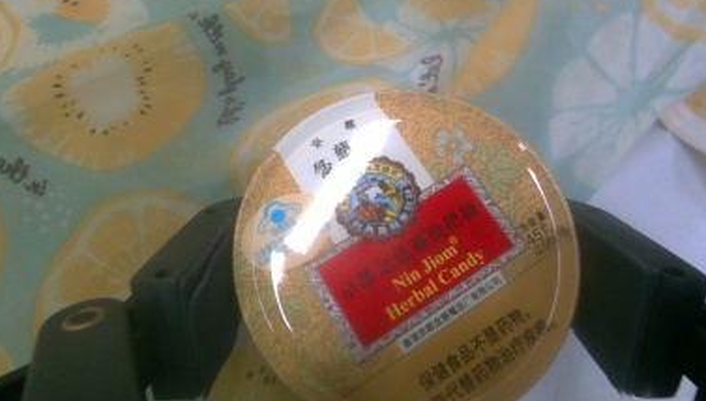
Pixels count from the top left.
Determine whether the round golden herbal candy tin at (401, 261) or the spot at (444, 90) is closer to the camera.
1. the round golden herbal candy tin at (401, 261) 2. the spot at (444, 90)
1. the round golden herbal candy tin at (401, 261)
Tell me the distance between the camera and the spot at (12, 66).
1. 11.5 cm 2. 19.3 cm
1. 11.5 cm
farther from camera: the spot at (229, 265) or the spot at (427, 51)?
1. the spot at (229, 265) 2. the spot at (427, 51)
2. the spot at (427, 51)
depth from camera for the spot at (684, 72)
1. 13.5 cm 2. 27.2 cm 3. 55.0 cm 4. 6.7 cm
1. 13.5 cm
In this picture, how far from the camera is the spot at (173, 304)?
1. 1.5 cm 2. 12.8 cm 3. 6.3 cm 4. 3.1 cm
3. 6.3 cm
